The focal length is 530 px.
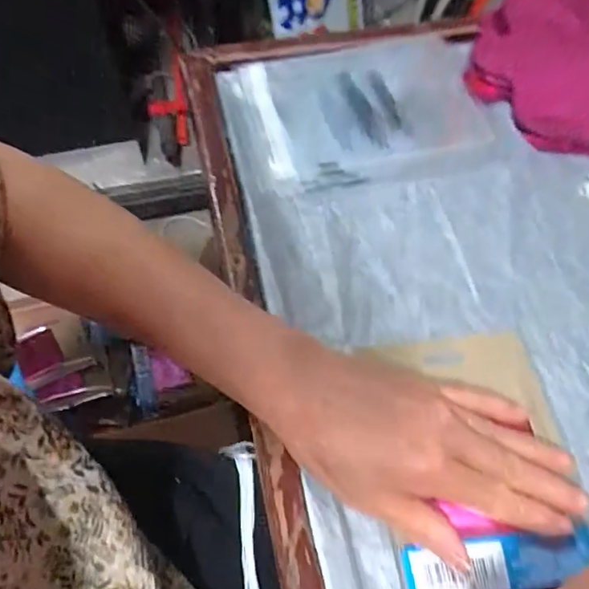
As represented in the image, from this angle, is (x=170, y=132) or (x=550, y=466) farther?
(x=170, y=132)

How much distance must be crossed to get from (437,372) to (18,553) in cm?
26.9

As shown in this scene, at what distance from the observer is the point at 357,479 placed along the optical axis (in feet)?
0.899

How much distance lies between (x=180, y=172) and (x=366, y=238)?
91.1 centimetres

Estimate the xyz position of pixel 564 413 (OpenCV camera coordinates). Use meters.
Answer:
(0.170, 0.076, 0.335)

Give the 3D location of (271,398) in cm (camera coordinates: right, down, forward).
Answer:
(-1.3, 5.8, 28.7)

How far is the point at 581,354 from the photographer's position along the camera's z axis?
14.01 inches

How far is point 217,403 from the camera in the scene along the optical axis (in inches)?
34.20

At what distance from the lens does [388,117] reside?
0.451m

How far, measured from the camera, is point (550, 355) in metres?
0.356

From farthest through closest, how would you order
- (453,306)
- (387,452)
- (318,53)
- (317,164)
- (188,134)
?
(188,134)
(318,53)
(317,164)
(453,306)
(387,452)

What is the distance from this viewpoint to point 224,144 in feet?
1.377

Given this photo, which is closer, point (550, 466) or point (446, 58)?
point (550, 466)

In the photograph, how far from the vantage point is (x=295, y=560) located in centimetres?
26.8

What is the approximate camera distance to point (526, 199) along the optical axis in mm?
429

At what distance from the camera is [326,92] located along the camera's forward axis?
451mm

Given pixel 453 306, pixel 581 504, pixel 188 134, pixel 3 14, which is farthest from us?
pixel 188 134

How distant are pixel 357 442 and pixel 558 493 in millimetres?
122

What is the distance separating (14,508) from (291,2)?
105.3cm

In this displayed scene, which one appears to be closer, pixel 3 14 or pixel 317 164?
pixel 317 164

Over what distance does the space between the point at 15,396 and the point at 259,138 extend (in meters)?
0.260

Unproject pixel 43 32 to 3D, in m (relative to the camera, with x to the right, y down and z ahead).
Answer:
(-0.485, -0.503, 1.037)

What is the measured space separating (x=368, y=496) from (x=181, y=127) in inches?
42.23
